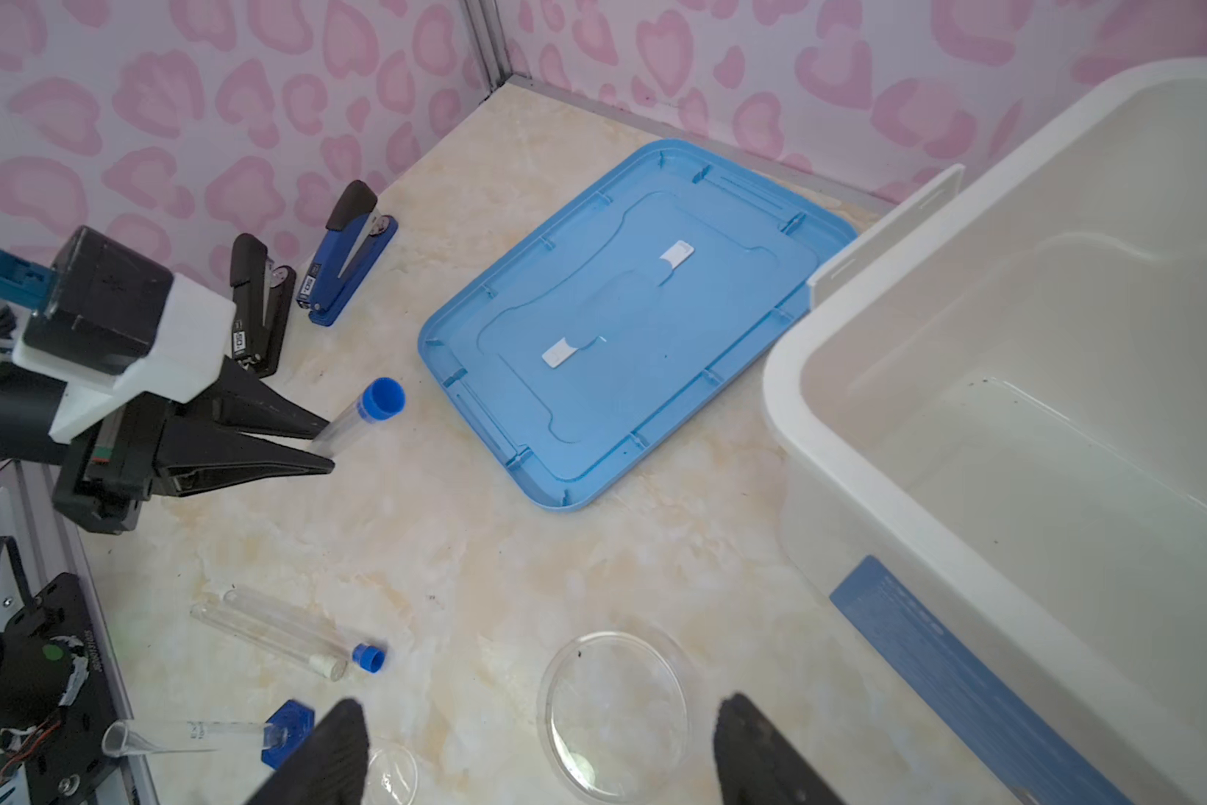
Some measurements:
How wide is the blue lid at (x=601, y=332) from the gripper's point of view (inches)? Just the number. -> 13.4
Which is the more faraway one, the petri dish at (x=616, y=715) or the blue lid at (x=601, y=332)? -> blue lid
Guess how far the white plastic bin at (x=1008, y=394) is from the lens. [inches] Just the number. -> 12.8
